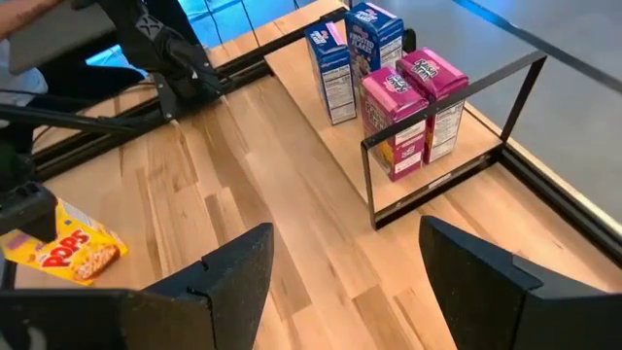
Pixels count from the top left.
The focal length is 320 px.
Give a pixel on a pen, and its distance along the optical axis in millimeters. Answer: I don't see any pen in this image.
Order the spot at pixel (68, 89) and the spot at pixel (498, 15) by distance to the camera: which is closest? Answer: The spot at pixel (68, 89)
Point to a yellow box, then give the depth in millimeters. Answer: (63, 249), 405mm
